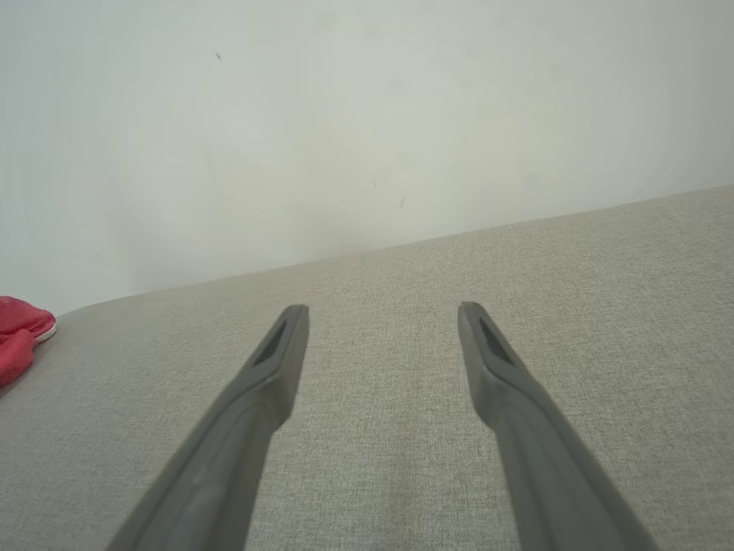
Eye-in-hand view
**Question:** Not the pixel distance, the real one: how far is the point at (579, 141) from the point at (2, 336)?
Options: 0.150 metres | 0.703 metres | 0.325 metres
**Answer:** 0.703 metres

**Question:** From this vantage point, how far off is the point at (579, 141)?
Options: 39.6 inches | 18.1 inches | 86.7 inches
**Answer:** 18.1 inches

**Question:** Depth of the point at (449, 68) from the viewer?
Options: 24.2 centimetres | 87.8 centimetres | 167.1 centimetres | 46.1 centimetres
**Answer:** 46.1 centimetres

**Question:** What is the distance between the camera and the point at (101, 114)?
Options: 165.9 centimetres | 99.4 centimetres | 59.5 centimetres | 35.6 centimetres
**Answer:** 59.5 centimetres

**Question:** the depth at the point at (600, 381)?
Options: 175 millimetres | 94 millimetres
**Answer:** 175 millimetres

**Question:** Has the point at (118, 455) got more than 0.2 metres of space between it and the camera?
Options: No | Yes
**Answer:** Yes

